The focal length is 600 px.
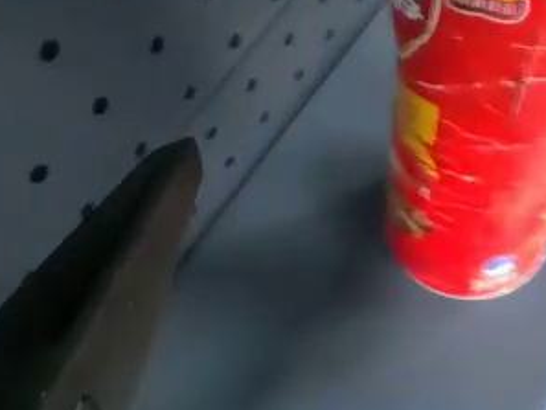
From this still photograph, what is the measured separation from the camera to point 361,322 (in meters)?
0.23

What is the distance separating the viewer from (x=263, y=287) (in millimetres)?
241

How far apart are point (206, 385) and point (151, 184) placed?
13.6 centimetres

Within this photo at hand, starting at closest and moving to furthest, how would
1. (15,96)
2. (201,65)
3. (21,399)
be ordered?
1. (21,399)
2. (15,96)
3. (201,65)

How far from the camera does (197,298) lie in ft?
0.80

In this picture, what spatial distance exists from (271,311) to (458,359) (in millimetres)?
73

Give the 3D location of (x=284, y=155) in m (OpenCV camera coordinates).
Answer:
(0.006, -0.021, 0.265)

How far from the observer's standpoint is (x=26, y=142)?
15.9 cm

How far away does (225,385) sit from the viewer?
0.23m

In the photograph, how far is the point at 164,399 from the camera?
23.0 cm

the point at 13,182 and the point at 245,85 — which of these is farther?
the point at 245,85

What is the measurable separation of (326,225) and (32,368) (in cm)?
17.7

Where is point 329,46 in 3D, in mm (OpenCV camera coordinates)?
(26, -69, 265)

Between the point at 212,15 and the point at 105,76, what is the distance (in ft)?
0.14

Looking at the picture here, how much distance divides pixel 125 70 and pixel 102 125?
0.02 meters

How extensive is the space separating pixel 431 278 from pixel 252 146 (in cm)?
9.1

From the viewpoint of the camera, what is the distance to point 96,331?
0.09m

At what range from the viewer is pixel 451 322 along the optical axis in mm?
220

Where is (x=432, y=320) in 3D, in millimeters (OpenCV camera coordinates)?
(60, 44, 222)

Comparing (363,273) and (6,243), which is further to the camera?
(363,273)

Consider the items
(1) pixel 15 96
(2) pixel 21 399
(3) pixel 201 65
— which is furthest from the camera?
(3) pixel 201 65

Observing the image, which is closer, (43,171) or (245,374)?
(43,171)

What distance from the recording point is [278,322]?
0.767 ft
